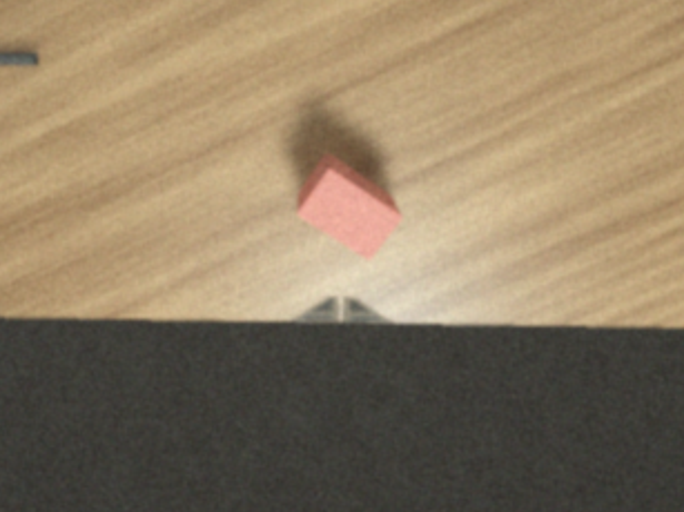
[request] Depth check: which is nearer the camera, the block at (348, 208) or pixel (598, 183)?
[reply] block at (348, 208)
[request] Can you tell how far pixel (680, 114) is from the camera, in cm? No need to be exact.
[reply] 25
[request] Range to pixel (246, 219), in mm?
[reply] 259
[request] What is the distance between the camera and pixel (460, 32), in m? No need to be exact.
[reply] 0.23
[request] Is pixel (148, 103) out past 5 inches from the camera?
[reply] Yes.
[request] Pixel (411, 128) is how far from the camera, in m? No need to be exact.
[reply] 0.25
